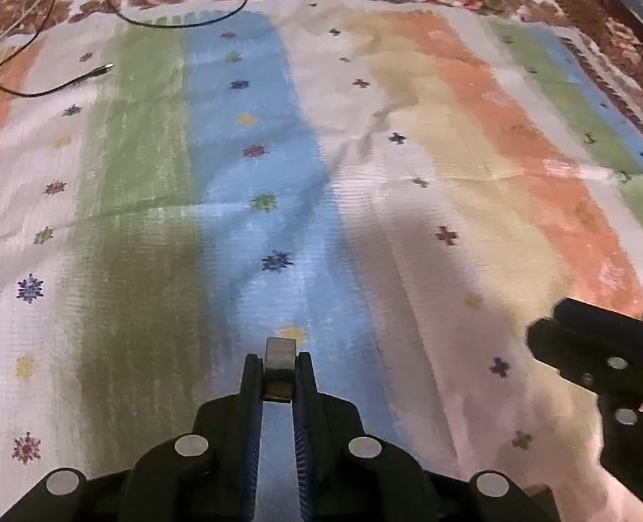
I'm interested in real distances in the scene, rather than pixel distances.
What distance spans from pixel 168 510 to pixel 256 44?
20.51 inches

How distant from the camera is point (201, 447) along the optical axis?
2.94 inches

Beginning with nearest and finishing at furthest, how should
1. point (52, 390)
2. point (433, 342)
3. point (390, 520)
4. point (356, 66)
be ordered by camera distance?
1. point (390, 520)
2. point (52, 390)
3. point (433, 342)
4. point (356, 66)

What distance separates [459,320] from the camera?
11.49 inches

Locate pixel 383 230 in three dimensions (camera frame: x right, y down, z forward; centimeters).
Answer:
(4.9, -2.5, 32.6)

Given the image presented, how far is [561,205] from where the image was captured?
0.378 metres

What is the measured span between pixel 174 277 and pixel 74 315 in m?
0.078

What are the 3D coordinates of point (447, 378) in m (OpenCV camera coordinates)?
(0.087, 0.079, 0.266)

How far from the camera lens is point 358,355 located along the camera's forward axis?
27.0cm

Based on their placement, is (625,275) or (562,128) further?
(562,128)

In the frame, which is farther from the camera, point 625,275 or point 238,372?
point 625,275

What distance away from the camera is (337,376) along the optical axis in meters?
0.260

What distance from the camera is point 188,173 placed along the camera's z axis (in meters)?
0.337

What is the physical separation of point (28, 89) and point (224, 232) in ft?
1.138

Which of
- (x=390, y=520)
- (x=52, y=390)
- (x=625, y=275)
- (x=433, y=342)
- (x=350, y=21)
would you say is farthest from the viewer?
(x=350, y=21)

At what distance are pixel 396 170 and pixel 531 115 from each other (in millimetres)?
267

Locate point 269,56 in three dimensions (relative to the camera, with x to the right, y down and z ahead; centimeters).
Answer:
(-5.7, -24.8, 45.5)

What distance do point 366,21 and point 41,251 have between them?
0.532 metres

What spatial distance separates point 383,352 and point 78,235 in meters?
0.247

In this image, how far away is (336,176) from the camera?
0.351 metres

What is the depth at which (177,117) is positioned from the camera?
37.7cm

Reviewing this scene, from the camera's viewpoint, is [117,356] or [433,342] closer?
[117,356]

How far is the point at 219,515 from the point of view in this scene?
0.203 ft
